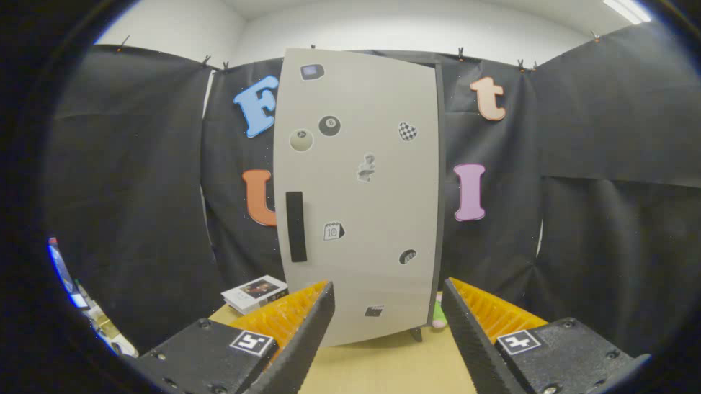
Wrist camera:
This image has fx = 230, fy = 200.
Q: If I'm looking through this camera, how far away is the cabinet located at (357, 197)? A rough figure will do. Spell it out.
A: Forty-six centimetres.
Q: If I'm looking through this camera, how far away is the small box located at (255, 292)? A rough figure will do. Spell it out.
A: Seventy-nine centimetres.
Q: If I'm looking through this camera, how far away is point (446, 31)? A rough figure will do. Spell it out.
A: Ninety-five centimetres.
Q: If I'm looking through this camera, how far away is point (532, 253)? A rough figure will do. Spell it out.
A: Ninety-two centimetres.
Q: If I'm looking through this camera, how far away is point (236, 73)? A rough figure will do. Spell it out.
A: One hundred nine centimetres.
Q: If I'm looking through this camera, how far away is point (259, 163)? A rough figure will do. Spell it out.
A: One hundred eight centimetres.
Q: Identify the one closer to the camera: point (215, 264) or point (534, 249).
A: Point (534, 249).
Q: Depth to point (539, 214), please. A rough figure will do. Spell it out.
A: Ninety-one centimetres.
